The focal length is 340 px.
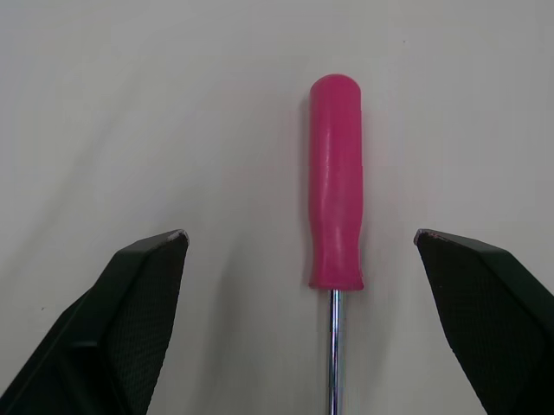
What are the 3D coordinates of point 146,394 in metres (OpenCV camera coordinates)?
(-0.027, 0.038, 0.069)

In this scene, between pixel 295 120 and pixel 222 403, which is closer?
pixel 222 403

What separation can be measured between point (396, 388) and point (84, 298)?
0.107 meters

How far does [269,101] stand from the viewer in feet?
0.488

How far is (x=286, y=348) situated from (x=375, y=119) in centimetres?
10.3

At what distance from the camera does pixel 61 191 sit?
5.14 inches

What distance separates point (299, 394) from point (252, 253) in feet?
0.173

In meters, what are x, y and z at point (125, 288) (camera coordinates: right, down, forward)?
(-0.029, 0.015, 0.063)

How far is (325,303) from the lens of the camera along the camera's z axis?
0.421 ft

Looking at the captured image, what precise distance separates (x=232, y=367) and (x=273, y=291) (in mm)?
30

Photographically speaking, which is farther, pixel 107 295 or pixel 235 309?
pixel 235 309

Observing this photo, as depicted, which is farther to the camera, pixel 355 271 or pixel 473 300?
pixel 355 271

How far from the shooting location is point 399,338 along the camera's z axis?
0.407 feet

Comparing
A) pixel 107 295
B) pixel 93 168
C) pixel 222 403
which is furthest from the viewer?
pixel 93 168

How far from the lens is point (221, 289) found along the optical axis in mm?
125

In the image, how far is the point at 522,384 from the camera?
6.0 centimetres

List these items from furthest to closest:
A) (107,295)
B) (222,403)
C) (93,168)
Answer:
(93,168)
(222,403)
(107,295)

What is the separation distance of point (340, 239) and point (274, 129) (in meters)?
0.056

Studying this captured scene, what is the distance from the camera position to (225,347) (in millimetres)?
119

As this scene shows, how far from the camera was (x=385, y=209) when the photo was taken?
0.139 metres

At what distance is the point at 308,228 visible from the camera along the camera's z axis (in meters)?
0.136

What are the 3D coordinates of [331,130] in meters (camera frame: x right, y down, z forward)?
(0.021, -0.031, 0.131)
